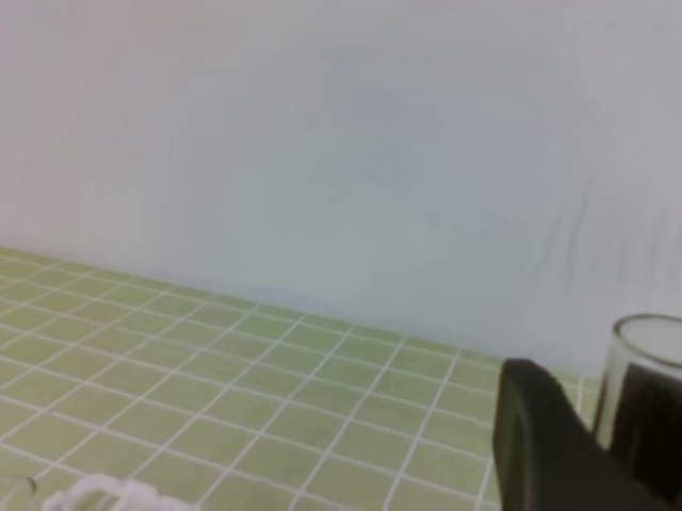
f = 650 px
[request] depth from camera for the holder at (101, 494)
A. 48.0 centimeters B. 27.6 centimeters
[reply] B
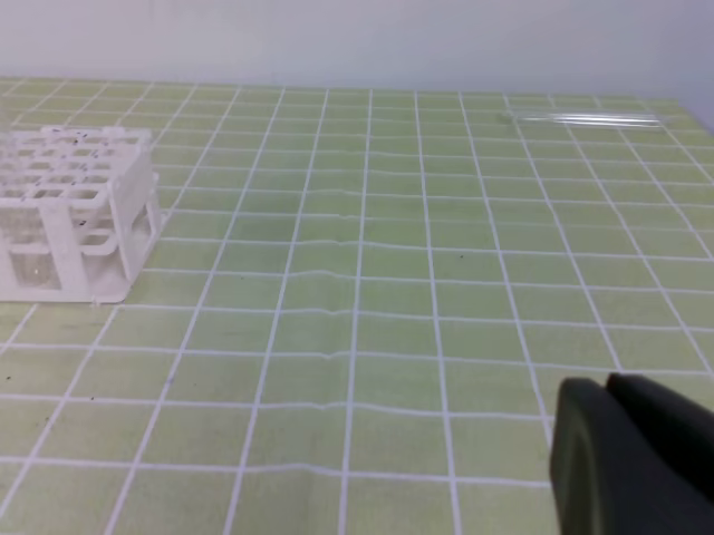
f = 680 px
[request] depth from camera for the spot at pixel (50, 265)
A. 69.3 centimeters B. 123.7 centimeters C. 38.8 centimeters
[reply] C
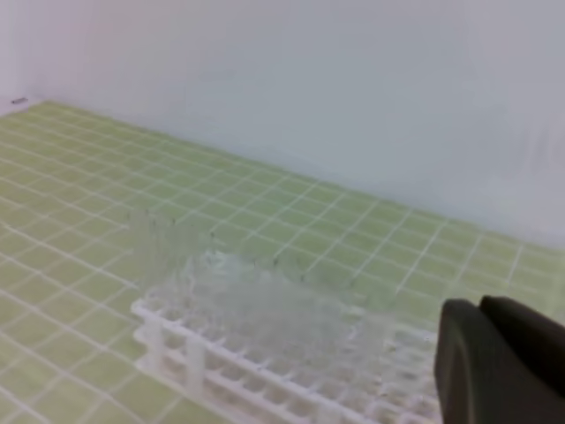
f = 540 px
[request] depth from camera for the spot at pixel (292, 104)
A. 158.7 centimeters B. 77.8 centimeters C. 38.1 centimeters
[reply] B
